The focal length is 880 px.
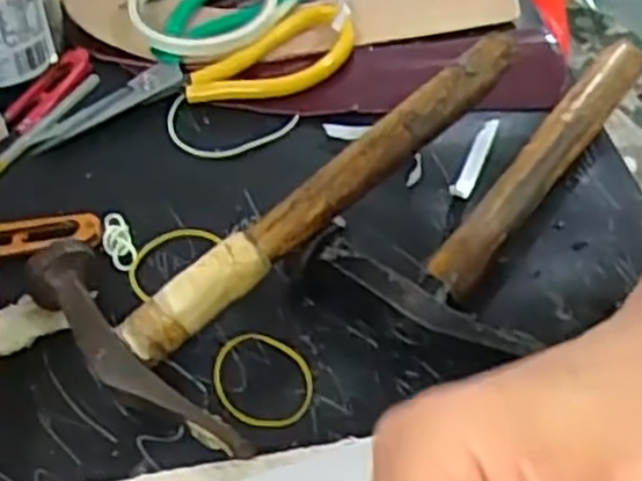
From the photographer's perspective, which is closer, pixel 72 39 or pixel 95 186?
pixel 95 186

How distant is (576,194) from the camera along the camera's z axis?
446 millimetres

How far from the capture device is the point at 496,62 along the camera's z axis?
1.312 ft

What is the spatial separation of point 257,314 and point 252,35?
0.19 metres

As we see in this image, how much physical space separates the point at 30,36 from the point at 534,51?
0.997 ft

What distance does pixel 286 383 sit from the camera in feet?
1.23

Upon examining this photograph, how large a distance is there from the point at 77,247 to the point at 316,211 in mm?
109

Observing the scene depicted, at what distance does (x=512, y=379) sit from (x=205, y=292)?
20.5 cm

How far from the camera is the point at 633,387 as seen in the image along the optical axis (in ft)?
0.56

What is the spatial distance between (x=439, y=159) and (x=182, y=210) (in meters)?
0.14

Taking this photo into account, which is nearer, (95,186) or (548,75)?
(95,186)

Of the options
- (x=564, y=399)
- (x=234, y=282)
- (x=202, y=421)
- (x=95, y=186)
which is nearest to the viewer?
(x=564, y=399)

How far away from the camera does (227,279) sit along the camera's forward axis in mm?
366

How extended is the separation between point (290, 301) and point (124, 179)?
0.12m

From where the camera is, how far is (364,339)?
392mm

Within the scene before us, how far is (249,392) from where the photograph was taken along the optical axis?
0.38 meters

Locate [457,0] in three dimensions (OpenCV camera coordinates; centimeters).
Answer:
(8.3, -14.7, 54.0)

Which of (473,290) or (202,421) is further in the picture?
(473,290)

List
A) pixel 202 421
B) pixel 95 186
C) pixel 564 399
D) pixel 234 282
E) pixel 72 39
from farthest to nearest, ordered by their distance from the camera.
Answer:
pixel 72 39 > pixel 95 186 > pixel 234 282 > pixel 202 421 > pixel 564 399

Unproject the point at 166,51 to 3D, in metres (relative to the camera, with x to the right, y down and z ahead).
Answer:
(-0.088, -0.108, 0.499)

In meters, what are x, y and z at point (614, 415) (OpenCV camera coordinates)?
(0.055, 0.033, 0.167)

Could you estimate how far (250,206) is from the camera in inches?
17.39

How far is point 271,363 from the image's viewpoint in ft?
1.26
